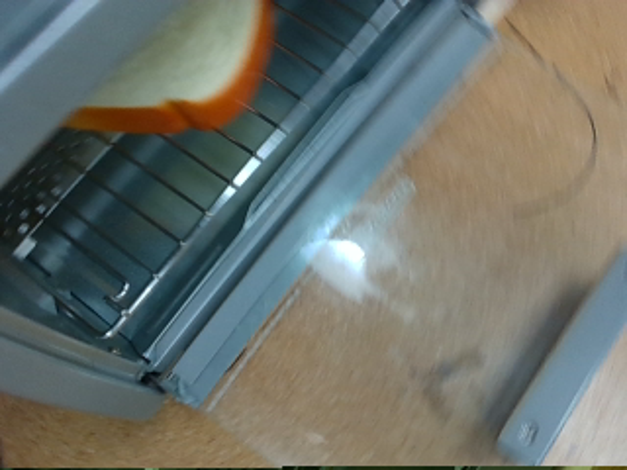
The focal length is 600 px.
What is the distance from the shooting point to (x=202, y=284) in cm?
31.4

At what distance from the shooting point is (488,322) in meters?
0.371

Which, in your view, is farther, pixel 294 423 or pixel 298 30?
pixel 294 423

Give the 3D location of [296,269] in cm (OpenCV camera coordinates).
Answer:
(-1.5, 2.0, 33.0)

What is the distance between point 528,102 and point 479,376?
0.194 meters

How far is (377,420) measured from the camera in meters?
0.360

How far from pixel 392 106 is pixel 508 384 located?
7.01 inches

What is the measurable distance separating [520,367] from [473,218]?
99mm

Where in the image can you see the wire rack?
(187, 187)

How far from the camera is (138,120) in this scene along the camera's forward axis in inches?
11.15

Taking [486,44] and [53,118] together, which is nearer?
[53,118]

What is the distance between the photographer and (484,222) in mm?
395

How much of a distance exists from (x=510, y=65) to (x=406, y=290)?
7.23 inches

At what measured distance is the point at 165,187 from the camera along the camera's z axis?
285 millimetres

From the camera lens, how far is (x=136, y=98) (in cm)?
27.7

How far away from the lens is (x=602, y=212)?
1.268 ft

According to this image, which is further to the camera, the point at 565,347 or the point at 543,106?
the point at 543,106

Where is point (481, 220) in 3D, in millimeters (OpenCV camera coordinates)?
(104, -9, 395)
